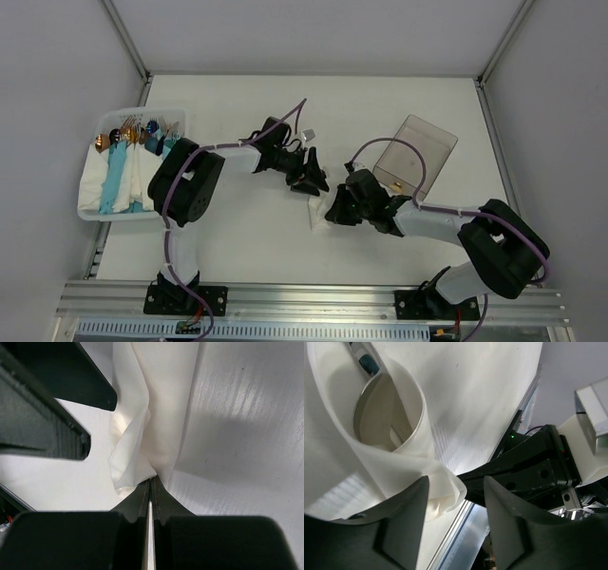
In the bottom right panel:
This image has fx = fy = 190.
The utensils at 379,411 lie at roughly 5 inches from the camera.
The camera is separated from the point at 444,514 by 12 inches.
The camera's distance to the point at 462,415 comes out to 10 inches.
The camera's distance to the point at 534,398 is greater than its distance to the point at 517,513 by 26 inches.
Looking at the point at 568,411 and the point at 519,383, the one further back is the point at 568,411.
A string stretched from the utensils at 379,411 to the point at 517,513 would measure 4 inches.
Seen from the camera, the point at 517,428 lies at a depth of 23 inches.
